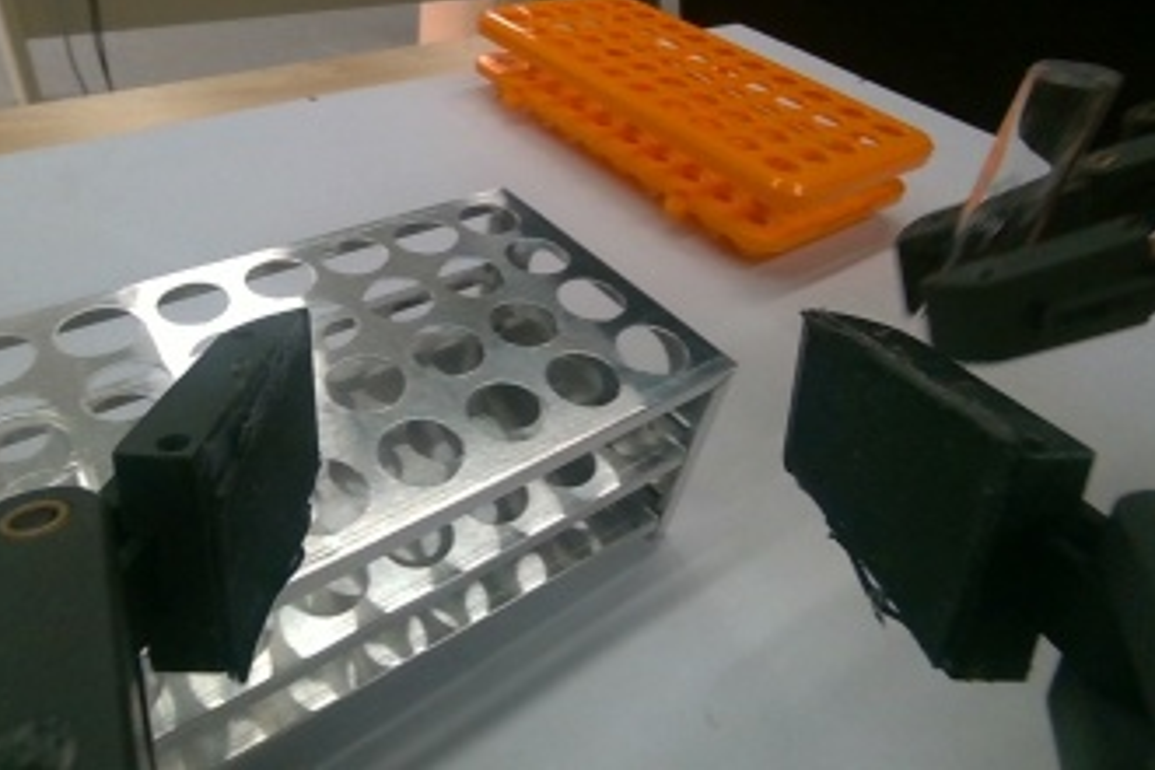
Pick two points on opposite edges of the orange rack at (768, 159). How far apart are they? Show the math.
Actual size ≈ 24.2 cm
Edge pixels: (482, 28), (872, 210)
Size in the image = √((872 - 482)² + (210 - 28)²) = 430 px
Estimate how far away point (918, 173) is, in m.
0.460
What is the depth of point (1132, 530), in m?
0.062
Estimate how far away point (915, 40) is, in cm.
104.5
